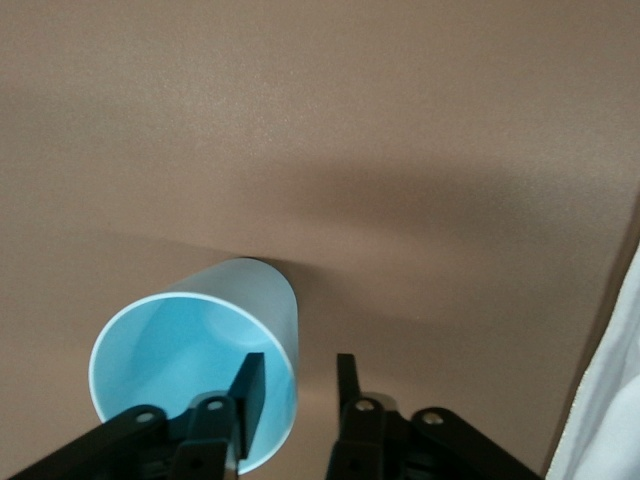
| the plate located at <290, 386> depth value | Not in the image. |
